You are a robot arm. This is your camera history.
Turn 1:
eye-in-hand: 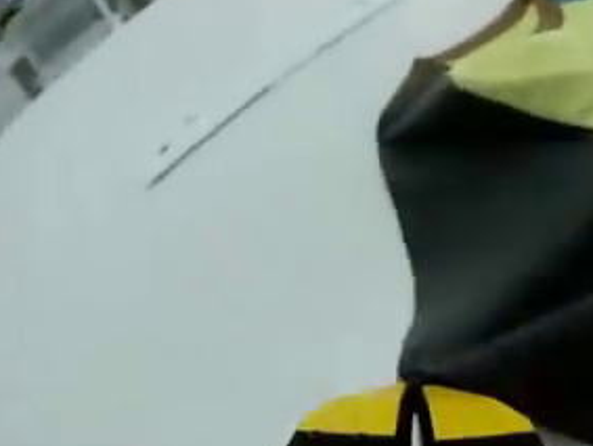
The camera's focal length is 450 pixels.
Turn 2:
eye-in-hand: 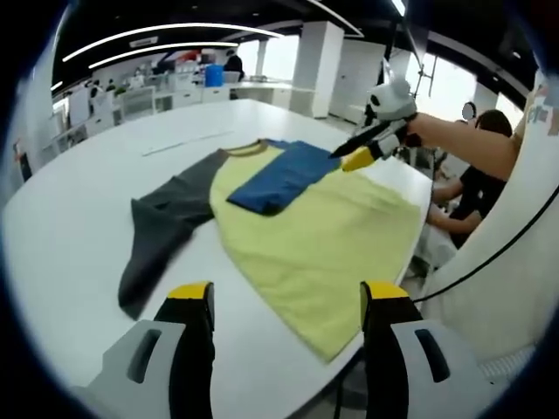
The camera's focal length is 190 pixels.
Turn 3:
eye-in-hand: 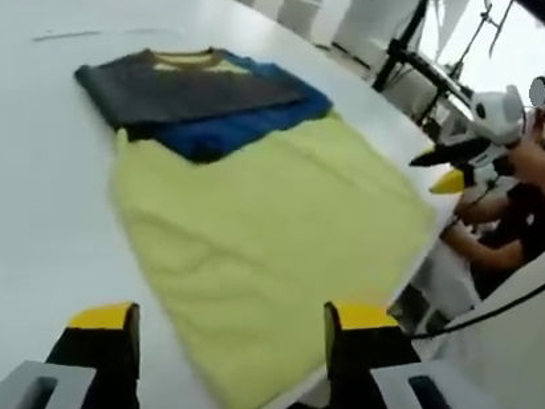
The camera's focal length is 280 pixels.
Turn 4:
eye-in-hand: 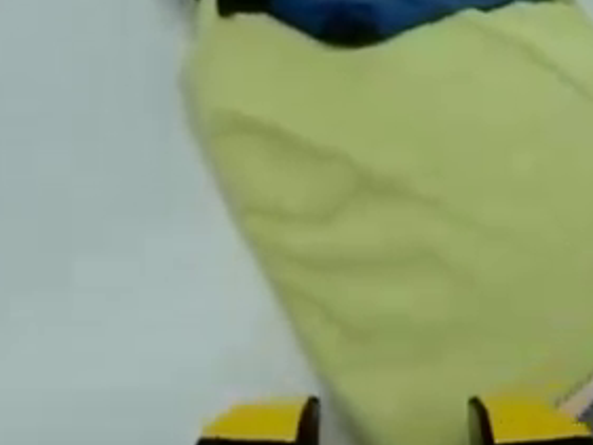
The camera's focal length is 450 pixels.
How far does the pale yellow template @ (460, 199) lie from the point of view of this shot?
It's about 17.6 centimetres away.
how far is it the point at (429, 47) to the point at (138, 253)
approx 19.0 centimetres
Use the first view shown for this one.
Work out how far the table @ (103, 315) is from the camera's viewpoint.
It's 26.9 centimetres away.
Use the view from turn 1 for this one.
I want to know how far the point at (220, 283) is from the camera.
Looks like 23.9 centimetres.
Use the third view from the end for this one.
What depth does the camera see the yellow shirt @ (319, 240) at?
It's roughly 24.5 centimetres from the lens.
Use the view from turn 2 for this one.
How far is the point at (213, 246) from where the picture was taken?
Around 21.4 centimetres.
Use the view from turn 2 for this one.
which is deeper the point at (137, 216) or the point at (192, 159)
My answer is the point at (192, 159).
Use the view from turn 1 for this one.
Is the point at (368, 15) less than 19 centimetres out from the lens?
No.
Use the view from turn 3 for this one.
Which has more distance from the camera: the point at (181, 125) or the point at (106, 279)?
Probably the point at (181, 125).
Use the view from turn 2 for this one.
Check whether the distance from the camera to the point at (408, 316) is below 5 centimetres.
No.
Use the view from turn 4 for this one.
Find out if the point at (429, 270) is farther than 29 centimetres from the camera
No.
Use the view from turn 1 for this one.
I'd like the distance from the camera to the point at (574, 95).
The point at (574, 95) sits about 17.5 centimetres away.
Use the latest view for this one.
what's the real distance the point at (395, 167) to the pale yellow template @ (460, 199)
Around 3.0 centimetres.
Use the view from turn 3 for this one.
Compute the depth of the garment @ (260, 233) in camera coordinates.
That's 22.3 centimetres.
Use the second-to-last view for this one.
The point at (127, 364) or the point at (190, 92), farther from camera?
My answer is the point at (190, 92).
